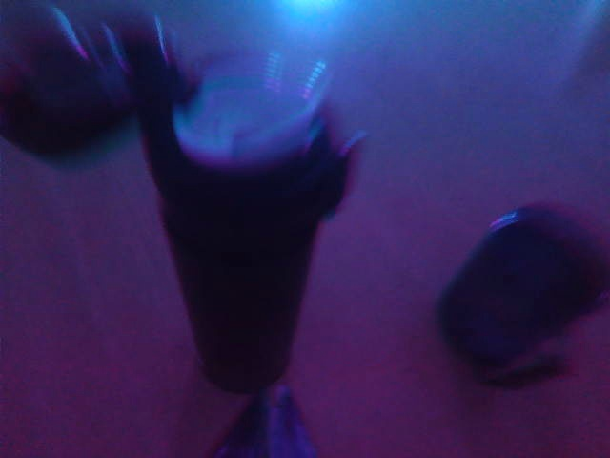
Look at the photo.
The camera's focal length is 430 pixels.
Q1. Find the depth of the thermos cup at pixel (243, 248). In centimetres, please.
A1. 15.3 centimetres

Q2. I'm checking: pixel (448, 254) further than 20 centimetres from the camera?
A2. Yes

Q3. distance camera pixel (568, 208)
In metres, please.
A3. 0.412 metres

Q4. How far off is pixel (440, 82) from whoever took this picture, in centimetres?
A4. 49.7 centimetres

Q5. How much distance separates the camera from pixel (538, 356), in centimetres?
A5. 32.7 centimetres

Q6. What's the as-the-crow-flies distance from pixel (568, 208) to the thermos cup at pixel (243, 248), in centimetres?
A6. 37.3 centimetres

